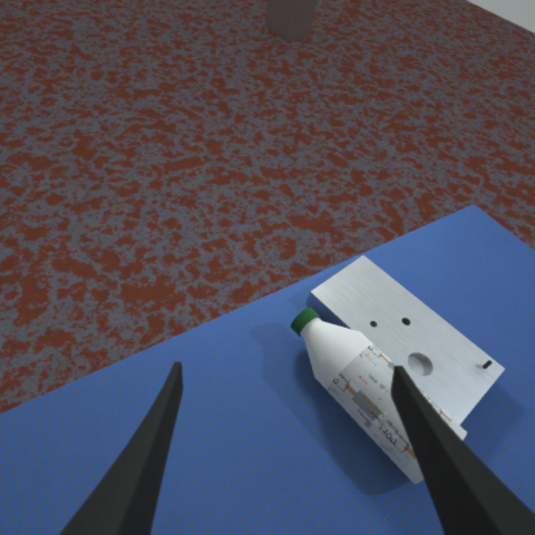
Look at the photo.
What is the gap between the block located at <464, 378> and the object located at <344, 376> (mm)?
About 10 mm
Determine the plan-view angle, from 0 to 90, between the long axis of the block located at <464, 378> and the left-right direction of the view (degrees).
About 47°
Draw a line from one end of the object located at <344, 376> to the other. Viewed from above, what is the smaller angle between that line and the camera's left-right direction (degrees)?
About 49°
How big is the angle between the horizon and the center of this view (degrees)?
About 49°
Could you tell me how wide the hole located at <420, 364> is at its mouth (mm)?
About 27 mm
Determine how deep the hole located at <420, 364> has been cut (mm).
About 8 mm
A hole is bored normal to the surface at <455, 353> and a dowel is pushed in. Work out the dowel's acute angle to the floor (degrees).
About 90°
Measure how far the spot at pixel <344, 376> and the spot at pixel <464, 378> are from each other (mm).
About 142 mm
